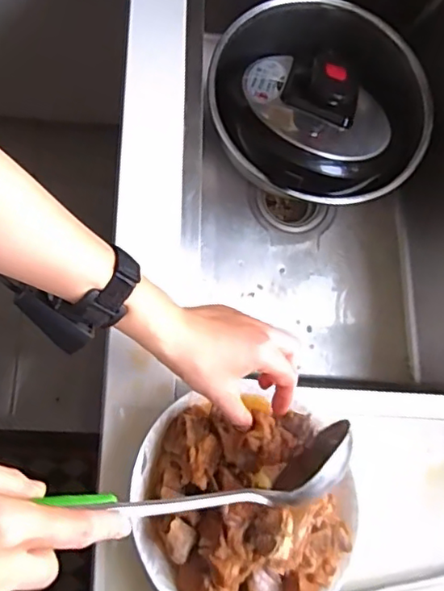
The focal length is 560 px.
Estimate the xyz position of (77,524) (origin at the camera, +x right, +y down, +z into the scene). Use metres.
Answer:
(-0.081, 0.122, 0.314)

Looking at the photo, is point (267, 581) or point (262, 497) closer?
point (262, 497)

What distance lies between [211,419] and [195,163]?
280mm

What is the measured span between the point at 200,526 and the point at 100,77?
0.836 m

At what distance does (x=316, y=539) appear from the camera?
1.792 feet

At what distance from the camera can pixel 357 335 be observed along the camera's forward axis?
864 mm

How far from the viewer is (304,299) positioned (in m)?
0.848

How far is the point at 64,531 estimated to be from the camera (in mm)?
306

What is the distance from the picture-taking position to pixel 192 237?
635 millimetres

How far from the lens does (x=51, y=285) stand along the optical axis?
0.388 metres

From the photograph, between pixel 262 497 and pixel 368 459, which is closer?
pixel 262 497

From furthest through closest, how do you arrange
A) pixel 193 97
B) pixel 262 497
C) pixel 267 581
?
pixel 193 97 > pixel 267 581 > pixel 262 497

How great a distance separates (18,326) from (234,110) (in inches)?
33.48

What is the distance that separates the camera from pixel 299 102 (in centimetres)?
74.4

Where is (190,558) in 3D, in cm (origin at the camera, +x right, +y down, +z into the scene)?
(-3.4, 22.0, 52.0)

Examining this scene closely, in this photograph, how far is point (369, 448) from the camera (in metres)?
0.629

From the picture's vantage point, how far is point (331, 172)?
74.8 cm

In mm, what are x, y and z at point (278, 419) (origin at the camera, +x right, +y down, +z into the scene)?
(42, 102, 519)

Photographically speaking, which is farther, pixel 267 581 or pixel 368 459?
pixel 368 459

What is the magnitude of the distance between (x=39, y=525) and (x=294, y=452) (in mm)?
255

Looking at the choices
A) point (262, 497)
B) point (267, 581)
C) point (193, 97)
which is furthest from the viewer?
point (193, 97)

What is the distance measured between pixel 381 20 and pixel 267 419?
63.0cm

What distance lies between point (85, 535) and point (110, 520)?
0.088 ft
